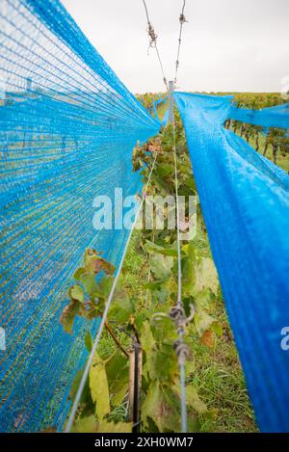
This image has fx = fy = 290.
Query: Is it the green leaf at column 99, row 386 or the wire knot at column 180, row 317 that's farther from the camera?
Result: The green leaf
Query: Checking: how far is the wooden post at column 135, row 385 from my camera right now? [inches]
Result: Around 20.2 in
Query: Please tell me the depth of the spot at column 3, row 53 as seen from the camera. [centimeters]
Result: Around 49.7 cm
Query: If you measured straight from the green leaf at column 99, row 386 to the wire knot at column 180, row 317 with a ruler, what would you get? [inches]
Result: Around 9.1 in
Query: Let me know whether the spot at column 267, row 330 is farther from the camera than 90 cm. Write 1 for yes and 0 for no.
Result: 0
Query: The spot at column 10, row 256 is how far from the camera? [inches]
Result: Around 23.9 in
